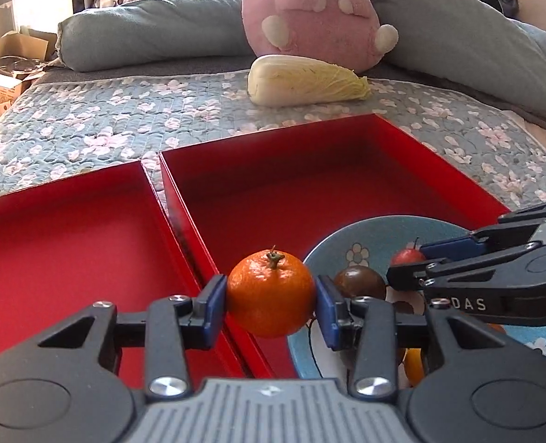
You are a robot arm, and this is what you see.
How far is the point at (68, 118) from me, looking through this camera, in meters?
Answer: 0.465 meters
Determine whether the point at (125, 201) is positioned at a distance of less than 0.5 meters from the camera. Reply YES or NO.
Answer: YES
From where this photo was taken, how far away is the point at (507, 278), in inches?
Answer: 4.7 inches
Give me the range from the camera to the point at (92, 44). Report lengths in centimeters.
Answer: 61.2 centimeters
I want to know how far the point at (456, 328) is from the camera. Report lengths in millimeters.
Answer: 84 millimeters
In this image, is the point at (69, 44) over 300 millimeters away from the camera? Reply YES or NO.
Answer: YES
